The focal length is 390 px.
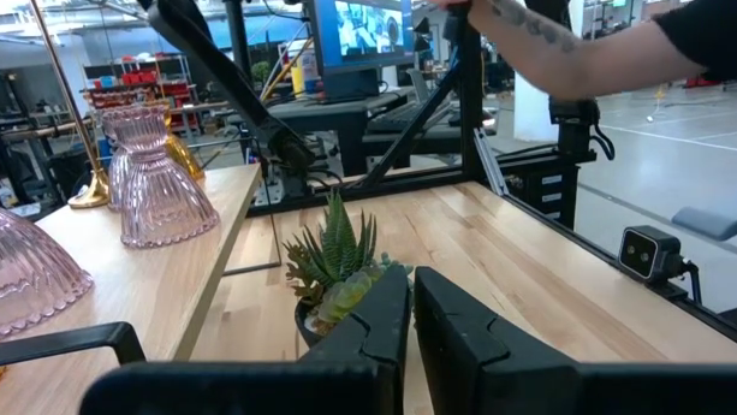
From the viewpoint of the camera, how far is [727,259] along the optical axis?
5.172 ft

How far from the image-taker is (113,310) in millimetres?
198

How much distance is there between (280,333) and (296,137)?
0.403m

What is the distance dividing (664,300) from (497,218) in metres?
0.263

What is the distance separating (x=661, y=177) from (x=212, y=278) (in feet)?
10.012

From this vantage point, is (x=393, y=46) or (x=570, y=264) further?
(x=393, y=46)

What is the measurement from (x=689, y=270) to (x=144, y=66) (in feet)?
13.849

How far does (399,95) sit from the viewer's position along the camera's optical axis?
1.210 m

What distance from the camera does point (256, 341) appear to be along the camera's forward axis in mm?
403

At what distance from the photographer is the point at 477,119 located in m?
0.757

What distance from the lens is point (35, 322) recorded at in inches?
7.44

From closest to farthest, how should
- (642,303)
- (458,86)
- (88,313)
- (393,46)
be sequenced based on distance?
(88,313), (642,303), (458,86), (393,46)

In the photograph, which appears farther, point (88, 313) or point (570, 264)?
point (570, 264)

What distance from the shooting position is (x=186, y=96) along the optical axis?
366.3cm

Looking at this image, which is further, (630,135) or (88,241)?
(630,135)

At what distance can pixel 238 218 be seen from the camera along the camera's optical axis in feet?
1.050

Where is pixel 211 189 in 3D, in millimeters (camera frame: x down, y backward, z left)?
(-18, -405, 163)

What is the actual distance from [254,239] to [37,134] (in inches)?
137.49

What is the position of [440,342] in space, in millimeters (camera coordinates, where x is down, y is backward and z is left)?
(27, -78, -15)

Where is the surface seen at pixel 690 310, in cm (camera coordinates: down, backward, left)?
(9.9, -36.3, -30.9)

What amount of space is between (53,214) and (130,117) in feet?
0.629

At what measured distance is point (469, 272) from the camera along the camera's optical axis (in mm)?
479

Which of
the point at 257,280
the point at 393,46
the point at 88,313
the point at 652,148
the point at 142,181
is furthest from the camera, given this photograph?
the point at 652,148
